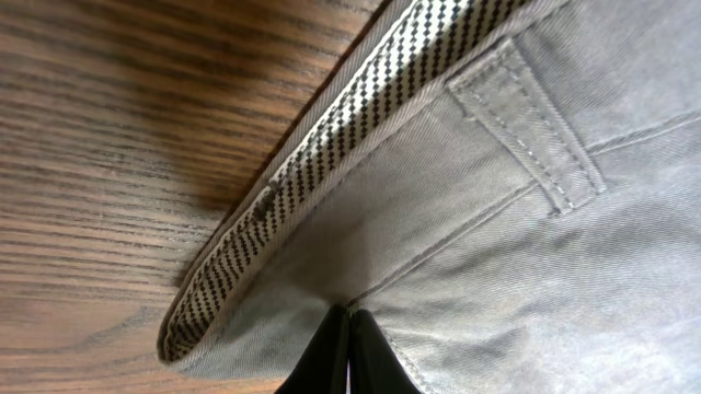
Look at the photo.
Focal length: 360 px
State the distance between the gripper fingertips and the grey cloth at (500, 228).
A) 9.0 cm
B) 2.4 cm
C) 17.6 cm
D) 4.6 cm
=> D
